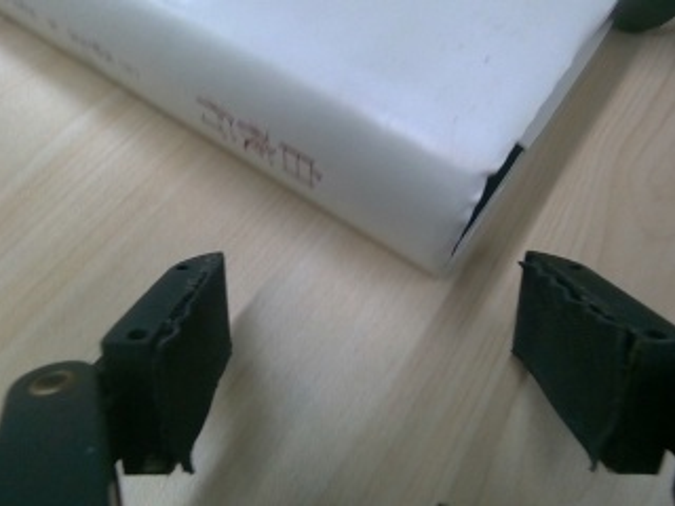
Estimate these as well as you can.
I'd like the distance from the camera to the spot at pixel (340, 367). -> roughly 11 cm
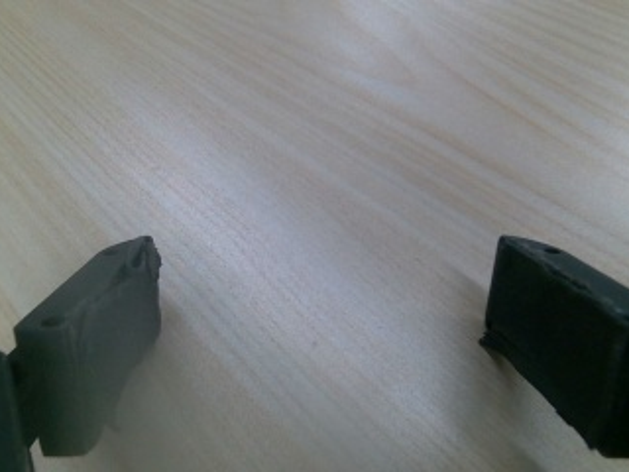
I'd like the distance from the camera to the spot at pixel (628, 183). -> roughly 13 cm
